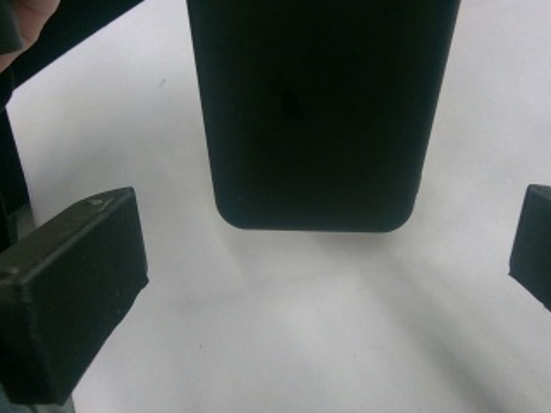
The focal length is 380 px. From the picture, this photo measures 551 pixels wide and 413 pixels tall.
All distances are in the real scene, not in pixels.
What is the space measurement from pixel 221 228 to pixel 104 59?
0.250 meters

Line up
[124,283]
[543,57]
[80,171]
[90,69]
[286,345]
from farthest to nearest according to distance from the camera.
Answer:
[90,69] → [80,171] → [543,57] → [286,345] → [124,283]

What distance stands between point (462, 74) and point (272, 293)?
0.530ft

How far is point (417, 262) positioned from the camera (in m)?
0.162

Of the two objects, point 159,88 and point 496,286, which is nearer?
point 496,286

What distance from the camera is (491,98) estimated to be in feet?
0.628

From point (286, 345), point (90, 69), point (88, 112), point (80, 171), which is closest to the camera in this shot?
point (286, 345)

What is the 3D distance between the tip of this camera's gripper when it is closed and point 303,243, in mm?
77

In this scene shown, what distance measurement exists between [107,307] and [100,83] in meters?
0.320

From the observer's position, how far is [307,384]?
15.3 cm

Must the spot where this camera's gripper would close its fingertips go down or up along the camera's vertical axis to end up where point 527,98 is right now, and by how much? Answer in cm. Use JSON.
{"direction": "up", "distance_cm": 6.2}

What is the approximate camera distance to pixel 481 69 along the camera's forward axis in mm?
204

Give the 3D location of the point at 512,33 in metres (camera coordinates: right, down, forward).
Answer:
(0.139, -0.102, 0.209)

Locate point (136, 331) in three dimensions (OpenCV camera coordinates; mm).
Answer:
(-70, 64, 196)

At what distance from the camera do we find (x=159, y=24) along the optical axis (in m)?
0.363

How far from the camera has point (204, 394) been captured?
6.58 inches

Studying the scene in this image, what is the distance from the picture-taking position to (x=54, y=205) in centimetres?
27.6

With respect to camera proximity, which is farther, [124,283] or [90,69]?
[90,69]

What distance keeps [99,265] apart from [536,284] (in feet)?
0.306

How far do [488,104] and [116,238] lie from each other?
193 mm

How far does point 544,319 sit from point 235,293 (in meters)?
0.133

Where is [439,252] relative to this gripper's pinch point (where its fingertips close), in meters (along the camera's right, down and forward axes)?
(0.056, 0.014, 0.049)

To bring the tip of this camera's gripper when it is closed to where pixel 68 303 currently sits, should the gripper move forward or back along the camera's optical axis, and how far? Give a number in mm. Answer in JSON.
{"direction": "back", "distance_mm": 47}

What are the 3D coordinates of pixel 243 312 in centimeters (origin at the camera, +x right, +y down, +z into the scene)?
(-1.5, 5.1, 18.0)

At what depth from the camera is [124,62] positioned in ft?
1.139

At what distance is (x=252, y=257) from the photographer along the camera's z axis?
0.639ft

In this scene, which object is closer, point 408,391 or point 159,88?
point 408,391
